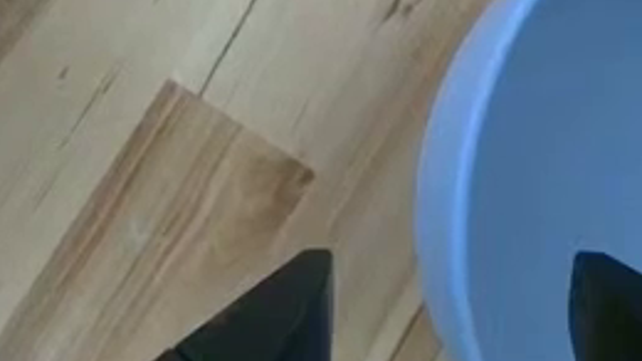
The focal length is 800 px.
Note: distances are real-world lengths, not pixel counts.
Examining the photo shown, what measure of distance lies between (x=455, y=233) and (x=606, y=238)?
0.105 metres

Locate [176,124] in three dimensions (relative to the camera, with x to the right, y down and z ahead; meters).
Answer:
(-0.035, -0.014, 0.201)

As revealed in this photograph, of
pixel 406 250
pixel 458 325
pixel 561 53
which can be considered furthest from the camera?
pixel 406 250

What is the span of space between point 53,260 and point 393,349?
3.61 inches

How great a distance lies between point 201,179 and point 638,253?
0.415 ft

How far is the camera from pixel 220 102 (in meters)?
0.203

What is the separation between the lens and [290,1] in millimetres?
204

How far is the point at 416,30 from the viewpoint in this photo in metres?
0.214

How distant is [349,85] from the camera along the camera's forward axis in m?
0.211

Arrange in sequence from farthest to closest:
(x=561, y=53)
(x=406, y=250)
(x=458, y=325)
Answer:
1. (x=406, y=250)
2. (x=561, y=53)
3. (x=458, y=325)

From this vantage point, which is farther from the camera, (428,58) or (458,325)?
(428,58)

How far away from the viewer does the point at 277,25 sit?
20.4 centimetres

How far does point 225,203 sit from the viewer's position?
0.206m

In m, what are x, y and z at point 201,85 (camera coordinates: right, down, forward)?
(-0.029, -0.024, 0.201)

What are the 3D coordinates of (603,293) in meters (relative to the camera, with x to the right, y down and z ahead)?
(0.032, 0.013, 0.089)

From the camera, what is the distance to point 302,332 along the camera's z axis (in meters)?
0.085

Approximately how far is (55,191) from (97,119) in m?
0.019

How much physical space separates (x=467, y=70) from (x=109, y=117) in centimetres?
9.1

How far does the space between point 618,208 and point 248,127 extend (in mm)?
107

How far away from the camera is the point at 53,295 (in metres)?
0.198

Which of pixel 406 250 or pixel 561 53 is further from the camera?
pixel 406 250

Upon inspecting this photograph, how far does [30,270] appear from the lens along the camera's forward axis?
196mm
